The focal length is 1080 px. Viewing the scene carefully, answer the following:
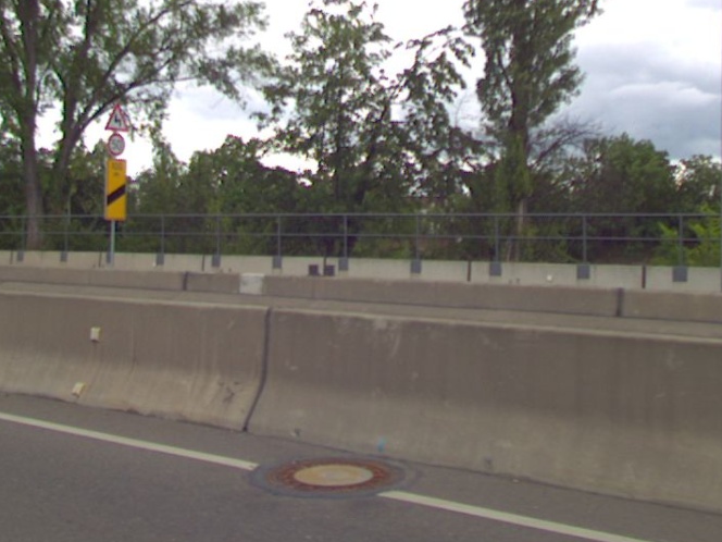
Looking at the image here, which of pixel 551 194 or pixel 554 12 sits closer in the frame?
pixel 554 12

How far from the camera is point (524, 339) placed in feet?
20.1

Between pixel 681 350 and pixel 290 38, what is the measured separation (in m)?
27.3

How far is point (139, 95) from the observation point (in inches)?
1485

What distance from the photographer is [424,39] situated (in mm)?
33056

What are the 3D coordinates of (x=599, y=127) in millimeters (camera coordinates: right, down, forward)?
(6138, -3608, 28283)

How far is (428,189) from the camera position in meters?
35.0

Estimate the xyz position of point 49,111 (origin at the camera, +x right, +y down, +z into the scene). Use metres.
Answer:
(-11.44, -5.68, 38.93)

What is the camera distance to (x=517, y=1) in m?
26.1

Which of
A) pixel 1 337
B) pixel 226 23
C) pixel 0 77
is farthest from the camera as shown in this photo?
pixel 0 77

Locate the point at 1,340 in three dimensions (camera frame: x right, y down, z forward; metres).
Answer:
(-3.04, 0.57, 9.09)

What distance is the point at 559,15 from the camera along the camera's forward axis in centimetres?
2490

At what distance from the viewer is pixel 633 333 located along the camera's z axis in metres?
5.76

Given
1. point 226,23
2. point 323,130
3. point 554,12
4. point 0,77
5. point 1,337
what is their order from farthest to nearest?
point 0,77 → point 226,23 → point 323,130 → point 554,12 → point 1,337

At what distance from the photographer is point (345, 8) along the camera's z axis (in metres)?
31.9

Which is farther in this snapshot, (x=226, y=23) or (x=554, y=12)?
(x=226, y=23)

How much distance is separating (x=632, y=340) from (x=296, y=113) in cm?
2512

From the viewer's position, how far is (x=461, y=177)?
30972 mm

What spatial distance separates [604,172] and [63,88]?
21203 millimetres

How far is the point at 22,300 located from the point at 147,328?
1.57m

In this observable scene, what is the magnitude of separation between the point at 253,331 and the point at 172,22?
2691 centimetres

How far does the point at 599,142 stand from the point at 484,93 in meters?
3.71

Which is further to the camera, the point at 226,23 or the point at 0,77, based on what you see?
the point at 0,77
